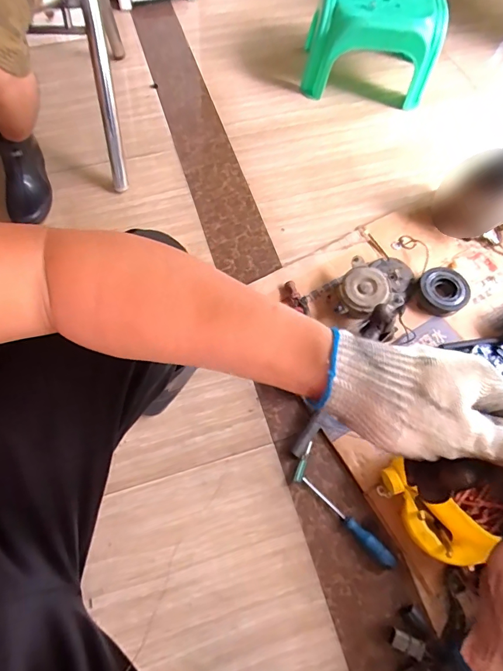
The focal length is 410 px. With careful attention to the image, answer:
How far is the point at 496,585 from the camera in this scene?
0.226 meters

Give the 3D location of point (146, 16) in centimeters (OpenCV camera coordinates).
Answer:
(-38.0, -116.2, 136.5)

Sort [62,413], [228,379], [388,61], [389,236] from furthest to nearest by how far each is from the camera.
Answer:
[388,61], [389,236], [228,379], [62,413]

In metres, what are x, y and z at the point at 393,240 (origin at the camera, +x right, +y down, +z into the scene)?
(0.343, -0.235, 1.007)

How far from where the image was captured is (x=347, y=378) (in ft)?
0.844

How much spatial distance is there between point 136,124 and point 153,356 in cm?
102.1

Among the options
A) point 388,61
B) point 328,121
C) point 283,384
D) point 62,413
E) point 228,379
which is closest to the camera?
point 283,384

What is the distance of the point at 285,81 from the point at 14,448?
135.4cm

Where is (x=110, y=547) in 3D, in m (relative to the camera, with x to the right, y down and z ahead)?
(-0.242, 0.357, 0.725)

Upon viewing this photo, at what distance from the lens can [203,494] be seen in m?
0.768

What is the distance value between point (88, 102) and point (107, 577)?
1167mm

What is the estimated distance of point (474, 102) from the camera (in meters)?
1.313

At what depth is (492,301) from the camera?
969 mm

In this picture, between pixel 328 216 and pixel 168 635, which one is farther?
pixel 328 216

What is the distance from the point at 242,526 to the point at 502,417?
23.45 inches

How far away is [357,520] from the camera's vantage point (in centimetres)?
78.9

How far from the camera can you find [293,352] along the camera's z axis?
26.5cm

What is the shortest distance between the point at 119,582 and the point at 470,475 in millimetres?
650

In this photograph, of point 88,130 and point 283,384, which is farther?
point 88,130

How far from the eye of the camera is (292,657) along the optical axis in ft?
2.301

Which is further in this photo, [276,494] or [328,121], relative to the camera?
[328,121]

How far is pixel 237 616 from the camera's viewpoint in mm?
712

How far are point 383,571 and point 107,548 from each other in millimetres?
468
